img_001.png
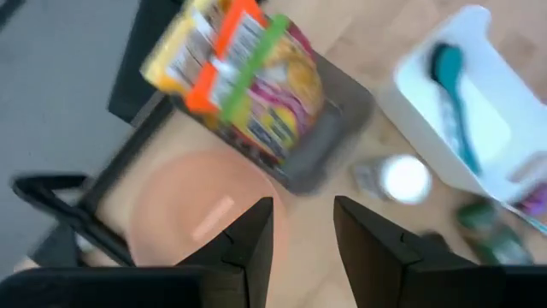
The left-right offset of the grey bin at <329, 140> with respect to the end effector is 56mm right.
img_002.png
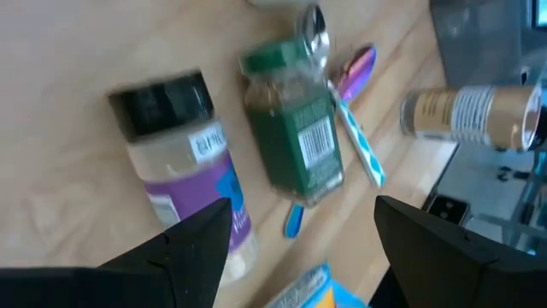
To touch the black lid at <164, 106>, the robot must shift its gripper 57mm left, 36mm up and 19mm forward.
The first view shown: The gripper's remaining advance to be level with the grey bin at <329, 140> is 235mm.
